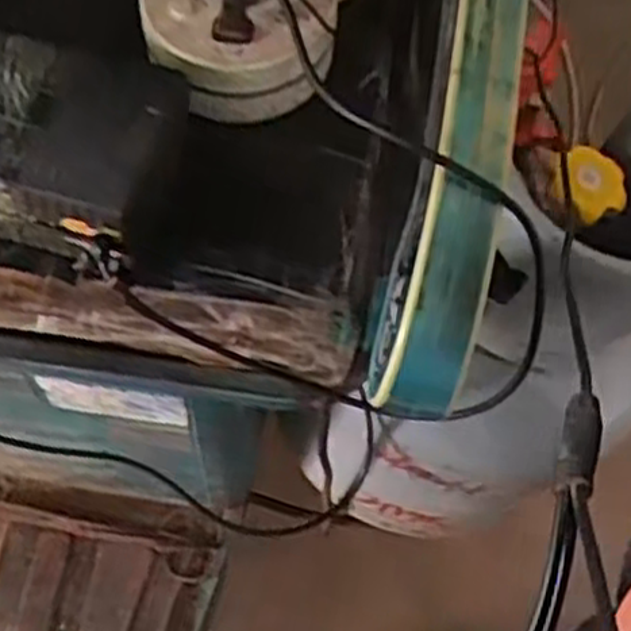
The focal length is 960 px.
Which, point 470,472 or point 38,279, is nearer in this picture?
point 38,279

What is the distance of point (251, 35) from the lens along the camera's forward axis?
621 mm

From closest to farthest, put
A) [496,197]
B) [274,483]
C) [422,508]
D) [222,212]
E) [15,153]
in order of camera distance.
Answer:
[496,197], [15,153], [222,212], [422,508], [274,483]

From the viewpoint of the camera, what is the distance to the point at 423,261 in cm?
49.3

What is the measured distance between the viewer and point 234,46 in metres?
0.619

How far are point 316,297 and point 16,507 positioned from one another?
457 mm

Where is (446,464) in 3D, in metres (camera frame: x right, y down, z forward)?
(0.102, 0.116, 0.748)

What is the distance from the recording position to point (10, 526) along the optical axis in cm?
90.3

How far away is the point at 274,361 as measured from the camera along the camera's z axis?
617 mm

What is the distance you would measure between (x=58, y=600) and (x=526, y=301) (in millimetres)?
524

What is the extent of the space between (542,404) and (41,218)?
14.87 inches

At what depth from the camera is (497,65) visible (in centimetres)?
51.3

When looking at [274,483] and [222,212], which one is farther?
[274,483]

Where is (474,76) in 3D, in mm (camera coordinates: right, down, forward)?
(83, -124, 514)

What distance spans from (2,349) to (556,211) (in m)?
0.390

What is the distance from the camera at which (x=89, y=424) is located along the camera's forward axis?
73.0 cm

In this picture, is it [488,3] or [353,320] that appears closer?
[488,3]

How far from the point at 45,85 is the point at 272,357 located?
0.219m

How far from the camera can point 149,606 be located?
87.1 cm

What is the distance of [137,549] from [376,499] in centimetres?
23.5

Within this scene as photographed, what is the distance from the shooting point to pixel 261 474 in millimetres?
908

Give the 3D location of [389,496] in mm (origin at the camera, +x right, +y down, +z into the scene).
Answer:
(63, 154, 815)

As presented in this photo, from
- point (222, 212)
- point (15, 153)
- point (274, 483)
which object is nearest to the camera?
point (15, 153)
